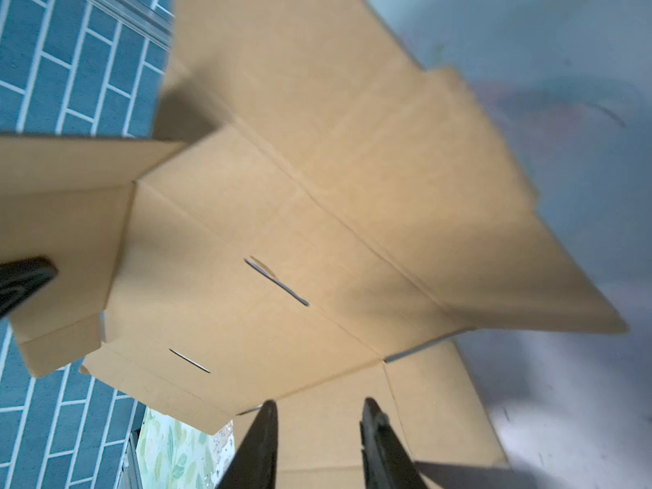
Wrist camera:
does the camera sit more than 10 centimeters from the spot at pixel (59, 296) Yep.
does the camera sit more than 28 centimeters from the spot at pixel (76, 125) Yep.
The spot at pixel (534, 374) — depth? Approx. 12.1 centimeters.
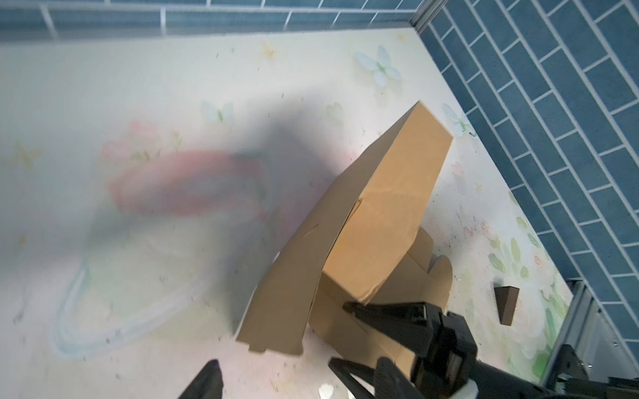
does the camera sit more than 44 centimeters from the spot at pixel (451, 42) Yep.
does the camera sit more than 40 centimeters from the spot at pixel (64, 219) Nope.
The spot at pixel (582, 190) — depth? Approx. 60.7 centimeters.
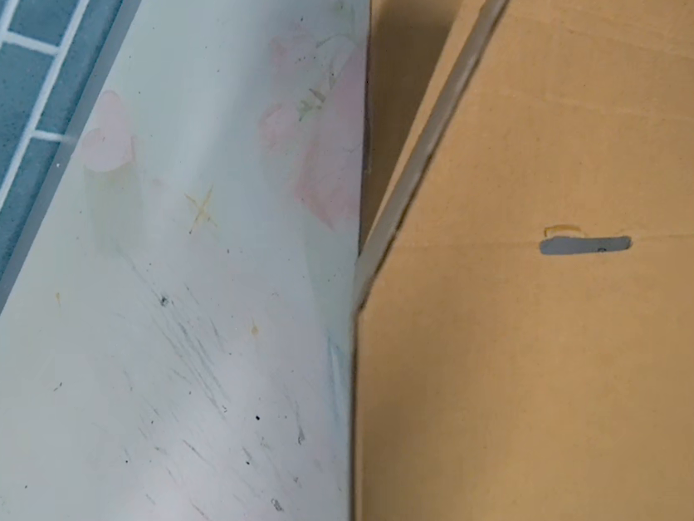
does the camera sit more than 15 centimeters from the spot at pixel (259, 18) Yep.
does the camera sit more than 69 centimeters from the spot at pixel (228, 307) Nope.
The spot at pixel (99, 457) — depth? Approx. 39.0 centimeters.
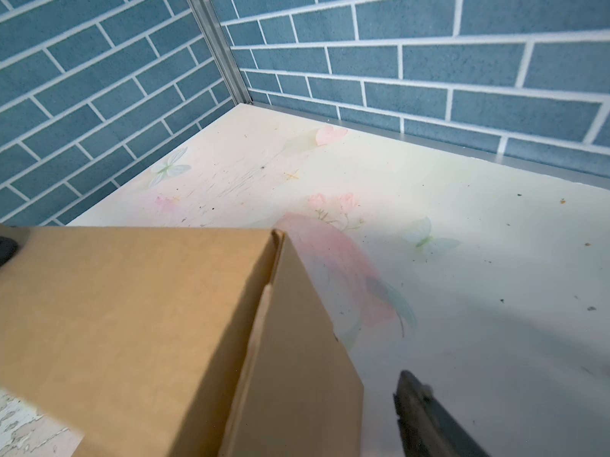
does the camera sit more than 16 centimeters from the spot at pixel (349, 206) Yep.
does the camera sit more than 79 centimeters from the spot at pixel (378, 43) Nope.
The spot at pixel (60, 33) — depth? Approx. 42.5 centimeters.
